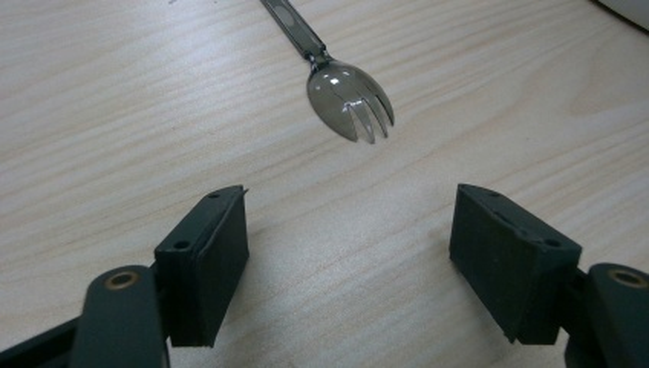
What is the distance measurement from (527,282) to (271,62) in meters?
0.131

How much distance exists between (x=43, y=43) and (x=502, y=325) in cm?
21.4

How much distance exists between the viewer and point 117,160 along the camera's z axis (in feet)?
0.407

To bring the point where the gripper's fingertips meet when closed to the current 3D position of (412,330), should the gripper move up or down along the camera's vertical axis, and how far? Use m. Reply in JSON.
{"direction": "down", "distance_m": 0.035}

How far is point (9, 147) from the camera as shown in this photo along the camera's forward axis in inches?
4.96

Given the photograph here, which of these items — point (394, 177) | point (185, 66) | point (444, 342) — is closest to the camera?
point (444, 342)

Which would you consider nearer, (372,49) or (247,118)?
(247,118)

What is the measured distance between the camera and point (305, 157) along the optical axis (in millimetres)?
126

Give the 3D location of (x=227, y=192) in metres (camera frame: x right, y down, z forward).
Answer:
(-0.025, 0.002, 0.087)

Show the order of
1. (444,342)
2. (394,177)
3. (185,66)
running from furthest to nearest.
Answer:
(185,66)
(394,177)
(444,342)

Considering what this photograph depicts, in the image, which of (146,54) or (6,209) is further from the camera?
(146,54)

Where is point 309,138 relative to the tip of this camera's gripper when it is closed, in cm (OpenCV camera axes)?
(-1.5, -2.5, 1.6)

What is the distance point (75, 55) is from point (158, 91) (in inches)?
1.91

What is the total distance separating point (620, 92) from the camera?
14.5cm

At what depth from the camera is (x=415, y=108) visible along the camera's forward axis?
13.9 cm

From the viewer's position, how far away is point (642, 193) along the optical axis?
0.391 feet

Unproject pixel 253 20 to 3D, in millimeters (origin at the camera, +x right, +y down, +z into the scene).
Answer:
(-36, -82, 165)

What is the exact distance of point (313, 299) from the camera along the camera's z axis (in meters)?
0.100

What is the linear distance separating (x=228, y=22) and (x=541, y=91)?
149 millimetres

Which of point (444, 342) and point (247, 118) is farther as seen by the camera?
point (247, 118)

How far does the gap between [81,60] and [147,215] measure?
91 mm

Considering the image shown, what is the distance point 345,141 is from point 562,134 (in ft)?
0.289

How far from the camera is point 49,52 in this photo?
152 millimetres

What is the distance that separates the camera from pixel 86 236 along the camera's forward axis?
109 mm

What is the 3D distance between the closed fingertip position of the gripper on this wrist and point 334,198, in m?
0.008

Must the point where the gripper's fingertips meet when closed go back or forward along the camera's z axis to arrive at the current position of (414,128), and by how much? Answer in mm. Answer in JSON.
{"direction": "forward", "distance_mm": 20}

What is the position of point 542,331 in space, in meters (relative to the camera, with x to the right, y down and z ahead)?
(0.045, 0.030, 0.068)
